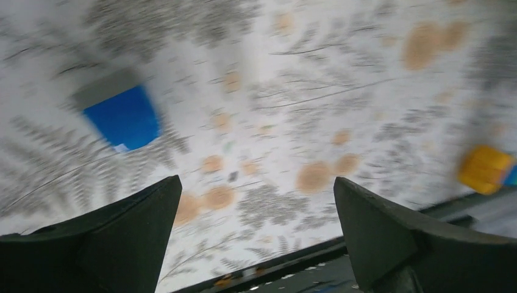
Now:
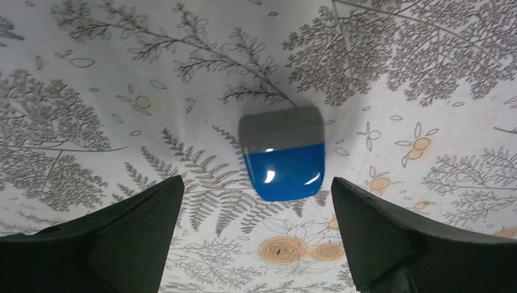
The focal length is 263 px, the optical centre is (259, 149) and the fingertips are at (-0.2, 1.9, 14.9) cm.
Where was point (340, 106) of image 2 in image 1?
[153, 62]
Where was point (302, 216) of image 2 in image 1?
[177, 167]
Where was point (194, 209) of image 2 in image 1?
[79, 188]
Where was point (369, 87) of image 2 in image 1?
[166, 42]
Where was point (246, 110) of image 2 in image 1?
[80, 81]
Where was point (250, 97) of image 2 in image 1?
[78, 71]
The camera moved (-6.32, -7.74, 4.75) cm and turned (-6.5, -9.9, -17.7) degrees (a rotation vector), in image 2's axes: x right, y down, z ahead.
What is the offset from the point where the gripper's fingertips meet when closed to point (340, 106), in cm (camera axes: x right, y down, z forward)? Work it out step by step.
In image 1: (153, 62)
Lens distortion: small
With the camera's turn undone = (153, 62) rotated by (6.5, 9.9, 17.7) degrees = (234, 11)
Parallax in x = 234 − 340 = -106 px
Pixels from centre = 234 − 259 = -25 px
Depth = (focal length × move right − pixels from centre × move ahead) / parallax = (263 × (-6.32) − (-25) × 4.75) / (-106) = (-1662.16 − (-118.75)) / (-106) = -1543.41 / (-106) = 14.6 cm
Right of the camera = (x − centre x) × depth / focal length = (340 − 259) × 14.6 / 263 = 4.5 cm
Down from the camera = (y − centre y) × depth / focal length = (106 − 149) × 14.6 / 263 = -2.4 cm
From the fingertips = (right, down, depth) − fingertips = (4.5, -2.4, 14.6) − (-0.2, 1.9, 14.9) = (4.7, -4.3, -0.3) cm
Is that point where the fingertips would close? no
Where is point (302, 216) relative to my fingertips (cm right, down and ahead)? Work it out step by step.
In image 1: (177, 167)
Lens distortion: small
With the camera's turn undone = (177, 167) rotated by (6.5, 9.9, 17.7) degrees = (227, 119)
Parallax in y = 119 − 216 = -97 px
Pixels from centre = 119 − 149 = -30 px
Depth = (focal length × move down − pixels from centre × move ahead) / parallax = (263 × (-7.74) − (-30) × 4.75) / (-97) = (-2035.62 − (-142.5)) / (-97) = -1893.12 / (-97) = 19.5 cm
Right of the camera = (x − centre x) × depth / focal length = (302 − 259) × 19.5 / 263 = 3.2 cm
Down from the camera = (y − centre y) × depth / focal length = (216 − 149) × 19.5 / 263 = 5.0 cm
From the fingertips = (right, down, depth) − fingertips = (3.2, 5.0, 19.5) − (-0.2, 1.9, 14.9) = (3.4, 3.1, 4.6) cm
Is that point where the fingertips would close? no
